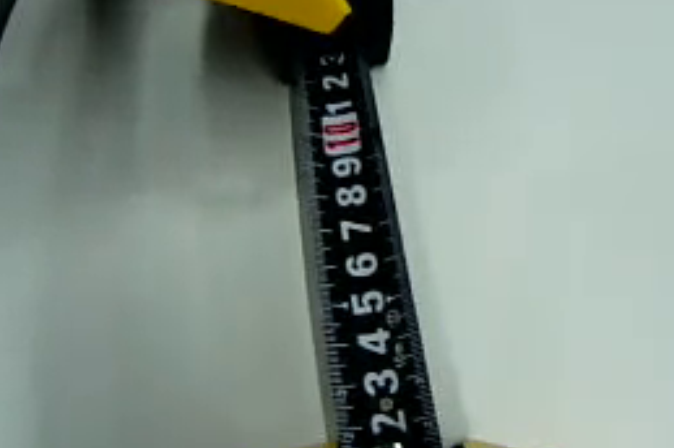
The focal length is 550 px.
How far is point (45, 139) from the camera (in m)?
0.181
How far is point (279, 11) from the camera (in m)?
0.134
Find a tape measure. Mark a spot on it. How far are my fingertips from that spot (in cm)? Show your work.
Where the fingertips would meet: at (399, 439), depth ≈ 12.5 cm
Tape measure: at (381, 412), depth ≈ 11.6 cm
Forward = object depth − fingertip depth = 11.6 − 12.5 = -0.9 cm
Right of the fingertips ≈ -0.5 cm
Down from the fingertips ≈ -1.1 cm
Distance = √(forward² + right² + down²) = √((-0.9)² + (-0.5)² + (-1.1)²) = 1.5 cm
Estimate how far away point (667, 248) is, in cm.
14.4
